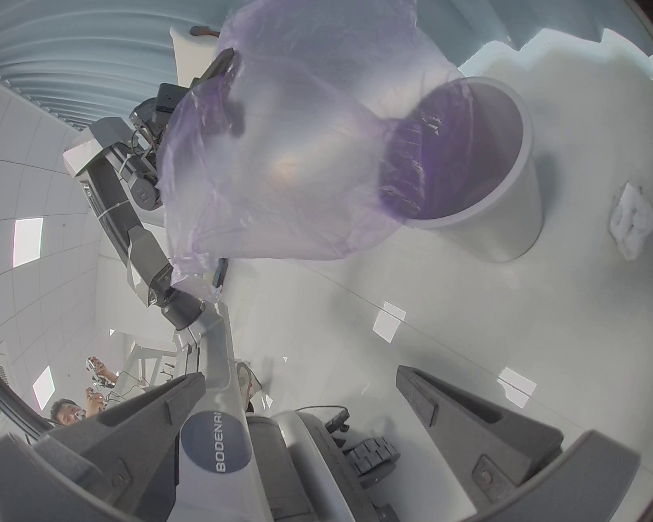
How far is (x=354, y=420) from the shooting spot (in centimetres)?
48.7

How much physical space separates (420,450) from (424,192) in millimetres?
488

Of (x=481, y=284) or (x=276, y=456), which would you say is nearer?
(x=276, y=456)

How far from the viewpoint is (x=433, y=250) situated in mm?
470

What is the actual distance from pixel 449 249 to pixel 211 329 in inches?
21.01

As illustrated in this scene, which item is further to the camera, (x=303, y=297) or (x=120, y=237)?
(x=303, y=297)

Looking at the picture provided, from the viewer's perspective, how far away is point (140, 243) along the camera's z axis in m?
0.312

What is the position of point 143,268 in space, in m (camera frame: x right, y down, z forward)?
(-0.353, 0.009, 0.316)

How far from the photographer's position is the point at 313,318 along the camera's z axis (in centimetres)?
81.5

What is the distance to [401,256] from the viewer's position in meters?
0.544

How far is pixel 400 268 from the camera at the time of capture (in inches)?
21.09

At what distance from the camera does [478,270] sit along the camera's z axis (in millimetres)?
368

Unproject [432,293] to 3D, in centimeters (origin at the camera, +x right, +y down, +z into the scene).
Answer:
(23.7, 7.0, 44.0)

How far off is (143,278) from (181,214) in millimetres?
287

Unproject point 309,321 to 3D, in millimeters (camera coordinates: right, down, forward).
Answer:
(-66, 246, 831)

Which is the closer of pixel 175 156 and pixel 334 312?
pixel 175 156

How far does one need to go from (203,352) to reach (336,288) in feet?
1.660

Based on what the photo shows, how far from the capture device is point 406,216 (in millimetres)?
258

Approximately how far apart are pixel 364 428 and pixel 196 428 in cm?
46.4

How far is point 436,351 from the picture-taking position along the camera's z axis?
0.389 m

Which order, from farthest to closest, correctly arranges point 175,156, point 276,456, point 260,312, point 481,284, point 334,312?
point 260,312 > point 334,312 > point 481,284 > point 276,456 > point 175,156

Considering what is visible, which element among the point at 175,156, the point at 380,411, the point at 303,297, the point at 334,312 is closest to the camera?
the point at 175,156

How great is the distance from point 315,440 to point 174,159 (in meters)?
0.467
